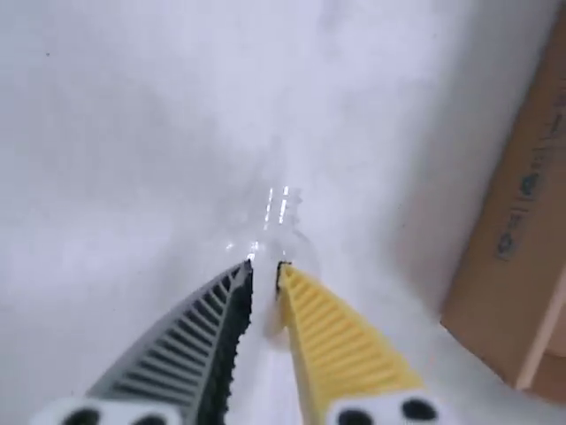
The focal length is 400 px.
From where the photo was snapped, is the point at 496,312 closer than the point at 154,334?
No

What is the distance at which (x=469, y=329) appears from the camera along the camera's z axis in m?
0.149

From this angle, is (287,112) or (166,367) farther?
(287,112)

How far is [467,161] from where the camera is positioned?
0.164 metres

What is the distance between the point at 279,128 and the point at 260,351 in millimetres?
91

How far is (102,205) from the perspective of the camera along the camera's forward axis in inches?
6.10

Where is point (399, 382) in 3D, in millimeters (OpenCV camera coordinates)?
(25, 36, 85)

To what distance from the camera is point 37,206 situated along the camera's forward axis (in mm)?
153

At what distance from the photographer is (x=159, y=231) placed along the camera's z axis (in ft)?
0.517

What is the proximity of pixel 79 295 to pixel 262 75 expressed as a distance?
11.2 cm

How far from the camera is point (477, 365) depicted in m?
0.173

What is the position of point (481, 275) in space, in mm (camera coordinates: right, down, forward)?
(76, 24, 154)

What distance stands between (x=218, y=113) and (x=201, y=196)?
3.3 cm

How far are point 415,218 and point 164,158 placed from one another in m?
0.104

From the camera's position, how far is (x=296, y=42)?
15.4 cm

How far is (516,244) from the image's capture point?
14.1 centimetres
